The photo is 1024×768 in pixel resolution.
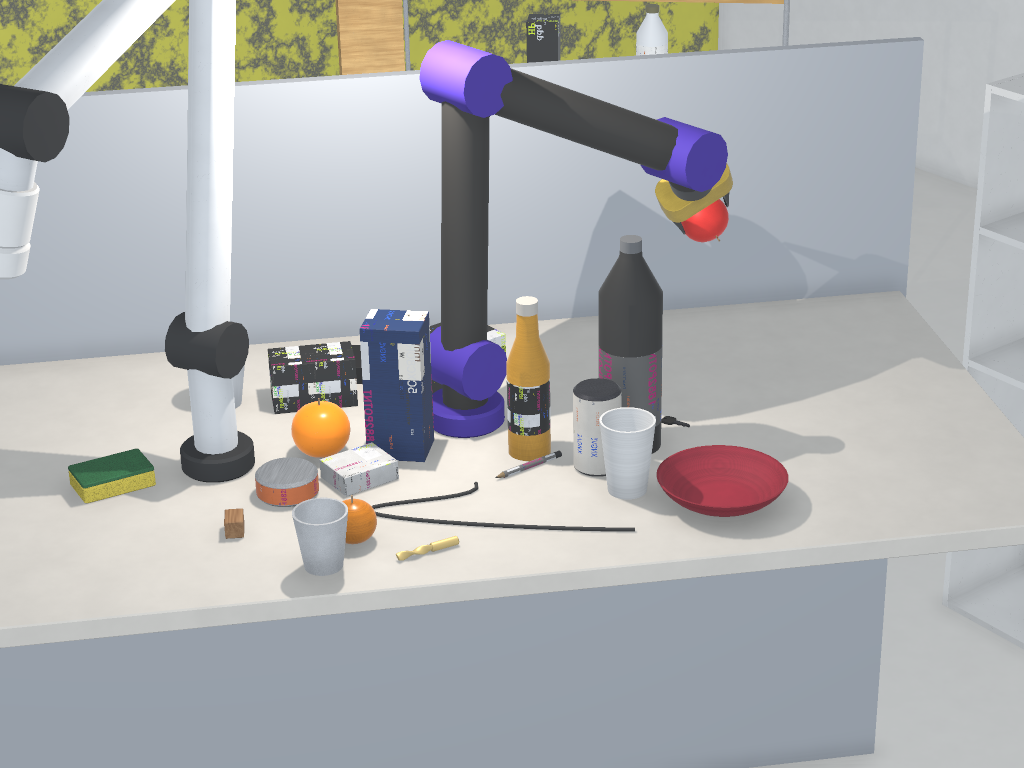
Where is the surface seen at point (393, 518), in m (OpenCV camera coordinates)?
(-0.157, 0.178, 2.677)

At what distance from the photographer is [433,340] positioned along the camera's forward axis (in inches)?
113.49

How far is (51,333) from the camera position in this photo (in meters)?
3.128

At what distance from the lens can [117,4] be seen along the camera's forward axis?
237.2 cm

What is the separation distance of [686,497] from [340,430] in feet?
1.608

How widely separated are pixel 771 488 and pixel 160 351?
103.0cm

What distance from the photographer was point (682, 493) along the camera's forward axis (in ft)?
8.898

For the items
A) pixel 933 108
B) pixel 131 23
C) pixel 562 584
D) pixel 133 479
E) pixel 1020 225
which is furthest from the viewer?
pixel 933 108

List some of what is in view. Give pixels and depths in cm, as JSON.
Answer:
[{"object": "can", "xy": [286, 481], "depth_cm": 270.6}]

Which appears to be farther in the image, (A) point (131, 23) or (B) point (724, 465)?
(B) point (724, 465)

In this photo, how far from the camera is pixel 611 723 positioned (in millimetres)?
3613

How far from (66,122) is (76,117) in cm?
76.8

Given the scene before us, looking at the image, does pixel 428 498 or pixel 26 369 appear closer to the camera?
pixel 428 498

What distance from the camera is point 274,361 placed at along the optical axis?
9.675ft

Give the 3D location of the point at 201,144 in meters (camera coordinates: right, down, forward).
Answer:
(-0.404, -0.312, 2.631)

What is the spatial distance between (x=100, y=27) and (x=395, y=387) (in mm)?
684

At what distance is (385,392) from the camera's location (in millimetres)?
2783

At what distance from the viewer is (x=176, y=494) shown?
275.3 cm
